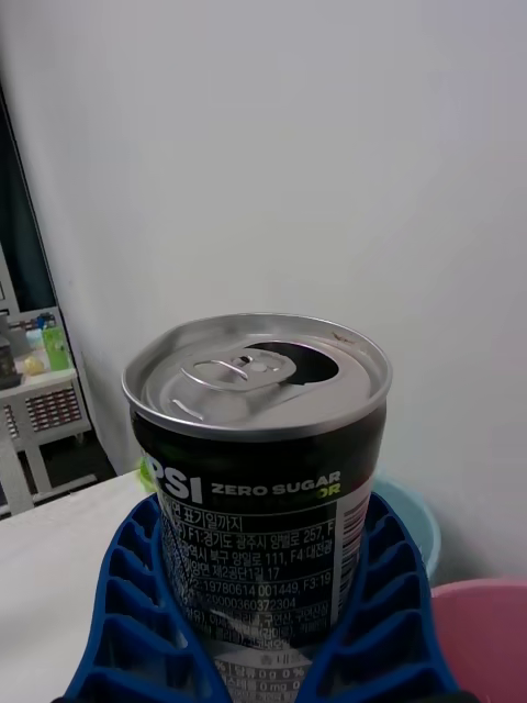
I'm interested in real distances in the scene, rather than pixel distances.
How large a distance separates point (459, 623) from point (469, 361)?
0.481ft

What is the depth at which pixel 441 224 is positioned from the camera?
0.864 ft

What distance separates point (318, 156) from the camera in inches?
13.41

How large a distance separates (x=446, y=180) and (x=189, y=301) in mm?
454

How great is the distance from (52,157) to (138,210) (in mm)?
641

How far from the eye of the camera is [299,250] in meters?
0.393

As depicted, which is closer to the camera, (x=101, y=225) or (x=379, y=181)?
(x=379, y=181)

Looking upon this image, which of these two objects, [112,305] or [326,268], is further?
[112,305]

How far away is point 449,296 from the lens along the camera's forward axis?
0.271 meters

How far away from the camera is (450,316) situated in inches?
10.77

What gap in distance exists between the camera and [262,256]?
0.447 meters

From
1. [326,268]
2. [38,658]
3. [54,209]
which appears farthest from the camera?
[54,209]

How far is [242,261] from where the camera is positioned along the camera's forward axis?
0.488 meters

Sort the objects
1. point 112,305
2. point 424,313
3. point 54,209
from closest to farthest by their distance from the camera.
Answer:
point 424,313
point 112,305
point 54,209

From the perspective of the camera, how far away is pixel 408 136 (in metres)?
0.268

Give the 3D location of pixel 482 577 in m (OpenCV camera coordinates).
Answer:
(0.157, 0.156, 0.299)

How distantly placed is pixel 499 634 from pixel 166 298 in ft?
2.085

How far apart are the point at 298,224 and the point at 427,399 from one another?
18.8 cm

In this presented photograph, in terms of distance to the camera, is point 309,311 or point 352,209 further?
point 309,311

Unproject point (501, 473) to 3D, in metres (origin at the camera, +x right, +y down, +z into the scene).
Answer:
(0.152, 0.075, 0.269)

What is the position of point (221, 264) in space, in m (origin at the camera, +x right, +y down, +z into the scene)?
(-0.046, -0.112, 0.533)

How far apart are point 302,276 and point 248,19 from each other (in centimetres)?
22.9

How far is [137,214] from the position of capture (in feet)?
2.440
